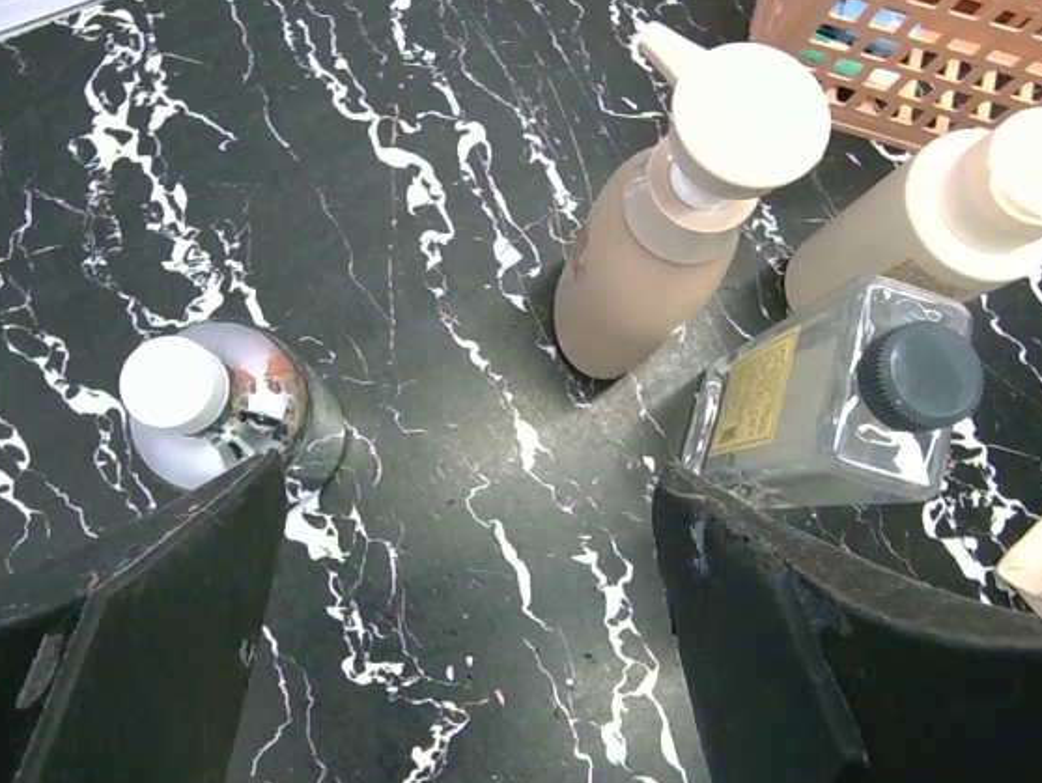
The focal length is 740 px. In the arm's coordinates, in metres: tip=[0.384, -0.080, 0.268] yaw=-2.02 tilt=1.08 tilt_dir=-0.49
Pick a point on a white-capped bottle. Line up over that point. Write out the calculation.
White-capped bottle: at (975, 212)
Going straight down, the gripper lands at: (444, 517)
Offset right in the picture ~ 0.206 m
Offset up in the picture ~ 0.114 m
Picture right, in the arm's axes = (cos(yaw), sin(yaw)) = (cos(-2.02), sin(-2.02)) = (-0.434, -0.901)
Picture up, in the arm's axes = (-sin(yaw), cos(yaw)) = (0.901, -0.434)
Move = offset right * picture right + offset up * picture up = 0.206 * (-0.434, -0.901) + 0.114 * (0.901, -0.434) = (0.013, -0.235) m
Goal = tip + move = (0.384, -0.080) + (0.013, -0.235) = (0.397, -0.315) m
Length of the move = sqrt(0.013**2 + (-0.235)**2) = 0.235 m
Already lined up (within 0.02 m)? 0.235 >= 0.02, so no
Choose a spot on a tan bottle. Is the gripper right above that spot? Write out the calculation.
Tan bottle: at (751, 118)
Going straight down, the gripper lands at: (444, 517)
Offset right in the picture ~ 0.087 m
Offset up in the picture ~ 0.110 m
Picture right, in the arm's axes = (cos(yaw), sin(yaw)) = (cos(-2.02), sin(-2.02)) = (-0.434, -0.901)
Picture up, in the arm's axes = (-sin(yaw), cos(yaw)) = (0.901, -0.434)
Move = offset right * picture right + offset up * picture up = 0.087 * (-0.434, -0.901) + 0.110 * (0.901, -0.434) = (0.061, -0.126) m
Goal = tip + move = (0.384, -0.080) + (0.061, -0.126) = (0.445, -0.206) m
Length of the move = sqrt(0.061**2 + (-0.126)**2) = 0.140 m
Lined up (within 0.02 m)? 0.140 >= 0.02, so no
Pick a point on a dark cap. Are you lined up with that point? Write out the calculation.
Dark cap: at (921, 378)
Going straight down, the gripper lands at: (444, 517)
Offset right in the picture ~ 0.149 m
Offset up in the picture ~ 0.037 m
Picture right, in the arm's axes = (cos(yaw), sin(yaw)) = (cos(-2.02), sin(-2.02)) = (-0.434, -0.901)
Picture up, in the arm's axes = (-sin(yaw), cos(yaw)) = (0.901, -0.434)
Move = offset right * picture right + offset up * picture up = 0.149 * (-0.434, -0.901) + 0.037 * (0.901, -0.434) = (-0.031, -0.150) m
Goal = tip + move = (0.384, -0.080) + (-0.031, -0.150) = (0.353, -0.230) m
Length of the move = sqrt((-0.031)**2 + (-0.150)**2) = 0.153 m
Lined up (within 0.02 m)? 0.153 >= 0.02, so no
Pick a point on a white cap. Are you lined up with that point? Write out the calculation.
White cap: at (174, 384)
Going straight down, the gripper lands at: (444, 517)
Offset right in the picture ~ -0.091 m
Offset up in the picture ~ 0.036 m
Picture right, in the arm's axes = (cos(yaw), sin(yaw)) = (cos(-2.02), sin(-2.02)) = (-0.434, -0.901)
Picture up, in the arm's axes = (-sin(yaw), cos(yaw)) = (0.901, -0.434)
Move = offset right * picture right + offset up * picture up = -0.091 * (-0.434, -0.901) + 0.036 * (0.901, -0.434) = (0.072, 0.066) m
Goal = tip + move = (0.384, -0.080) + (0.072, 0.066) = (0.456, -0.014) m
Length of the move = sqrt(0.072**2 + 0.066**2) = 0.098 m
Lined up (within 0.02 m)? 0.098 >= 0.02, so no
